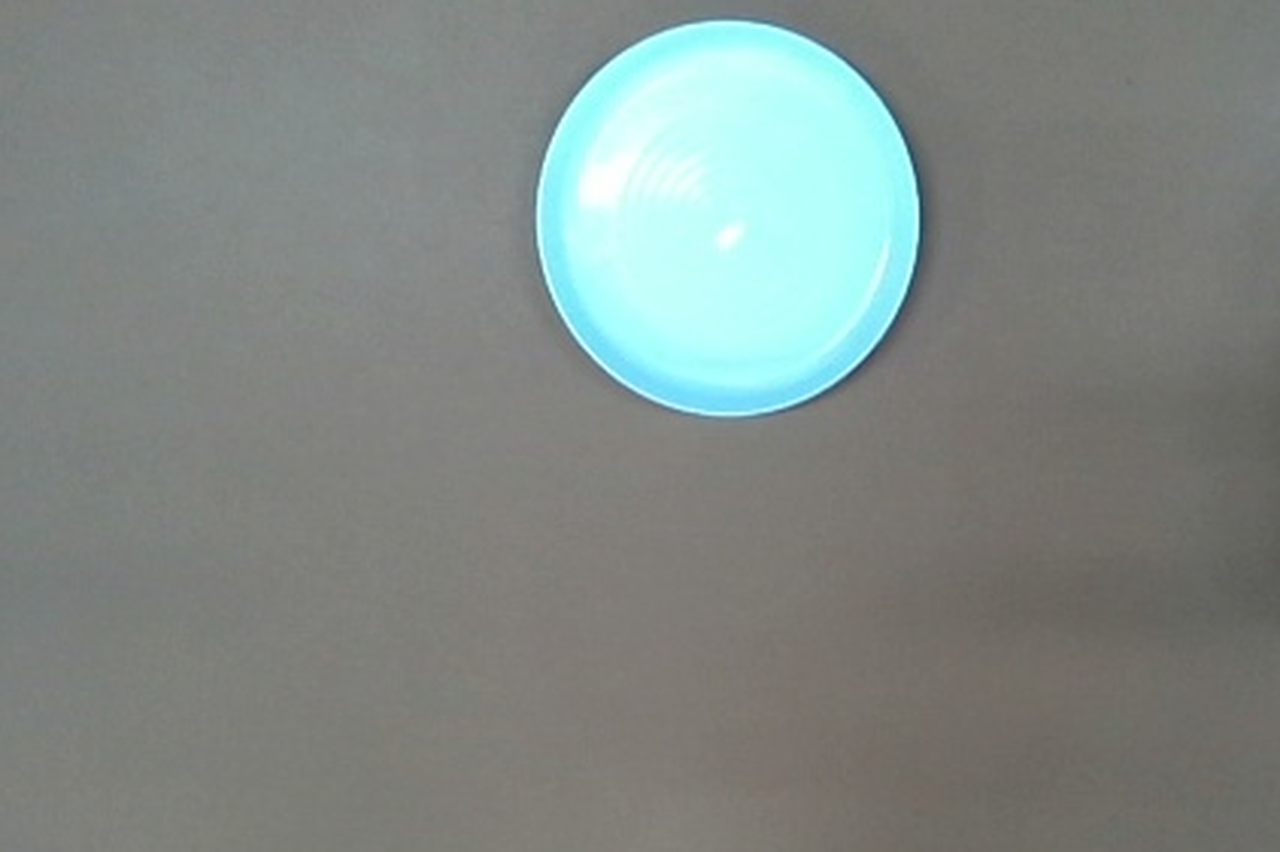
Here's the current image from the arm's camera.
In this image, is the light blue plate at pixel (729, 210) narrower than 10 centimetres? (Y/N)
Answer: N
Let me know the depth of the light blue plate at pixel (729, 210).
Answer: 57.4 centimetres or so.
